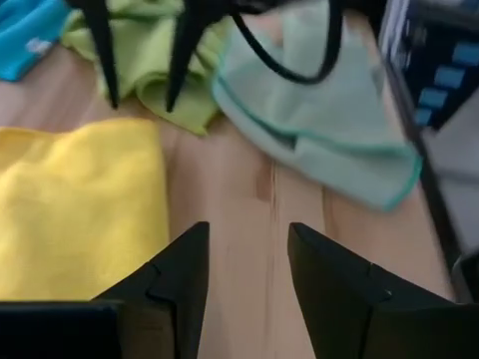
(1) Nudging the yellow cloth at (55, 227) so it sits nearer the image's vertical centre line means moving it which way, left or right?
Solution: right
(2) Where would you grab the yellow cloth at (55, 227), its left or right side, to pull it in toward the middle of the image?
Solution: right
